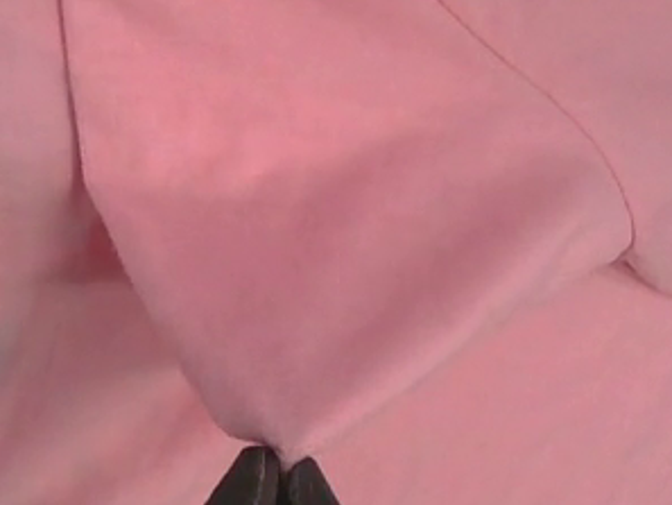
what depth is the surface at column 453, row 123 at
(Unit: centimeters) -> 23.4 centimeters
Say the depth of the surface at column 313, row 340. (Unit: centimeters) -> 18.5 centimeters
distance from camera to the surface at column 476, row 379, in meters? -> 0.277 meters
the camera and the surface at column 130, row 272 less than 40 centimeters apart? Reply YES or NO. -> YES
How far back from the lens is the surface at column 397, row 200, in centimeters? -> 21.8 centimeters
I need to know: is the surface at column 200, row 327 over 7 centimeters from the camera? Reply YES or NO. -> YES
